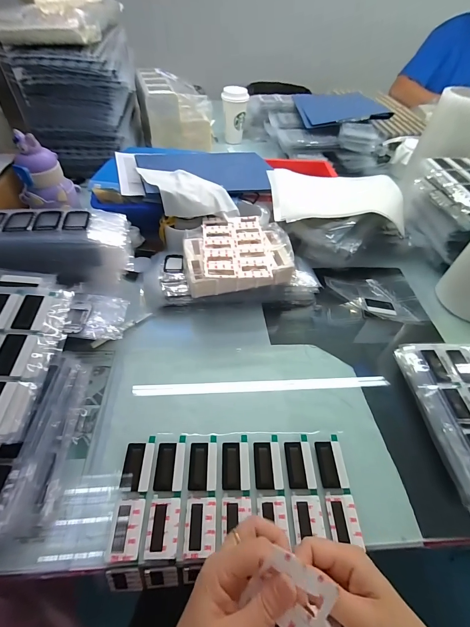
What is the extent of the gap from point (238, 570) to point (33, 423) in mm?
274

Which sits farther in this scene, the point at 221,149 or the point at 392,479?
the point at 221,149

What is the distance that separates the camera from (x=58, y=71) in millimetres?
679

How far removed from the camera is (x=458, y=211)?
1.805 ft

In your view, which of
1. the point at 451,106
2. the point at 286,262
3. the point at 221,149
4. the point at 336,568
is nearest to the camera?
the point at 336,568

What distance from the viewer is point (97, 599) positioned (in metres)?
0.72

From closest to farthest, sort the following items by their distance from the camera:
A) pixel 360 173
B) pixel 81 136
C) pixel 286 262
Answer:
pixel 286 262 < pixel 81 136 < pixel 360 173

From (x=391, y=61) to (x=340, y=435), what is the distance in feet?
8.34

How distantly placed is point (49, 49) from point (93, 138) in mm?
186

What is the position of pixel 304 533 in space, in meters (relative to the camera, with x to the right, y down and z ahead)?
(0.077, 0.246, 0.324)

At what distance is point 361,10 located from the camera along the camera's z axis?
185.4 cm

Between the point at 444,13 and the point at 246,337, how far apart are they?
7.421ft

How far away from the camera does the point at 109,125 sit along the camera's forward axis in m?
0.77

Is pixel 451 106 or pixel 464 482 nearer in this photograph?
pixel 464 482

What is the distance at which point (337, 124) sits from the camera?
2.778 feet

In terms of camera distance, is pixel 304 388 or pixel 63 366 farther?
pixel 304 388

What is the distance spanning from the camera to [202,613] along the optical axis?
8.01 inches

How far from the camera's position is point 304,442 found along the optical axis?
15.20 inches

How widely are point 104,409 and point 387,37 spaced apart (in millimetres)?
2645

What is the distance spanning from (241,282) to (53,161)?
0.43 m

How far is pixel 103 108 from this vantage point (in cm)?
75.0

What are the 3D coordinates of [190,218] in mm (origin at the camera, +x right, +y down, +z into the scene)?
(-87, -187, 566)

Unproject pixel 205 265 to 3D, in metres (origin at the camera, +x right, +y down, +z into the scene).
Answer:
(-0.048, -0.078, 0.469)
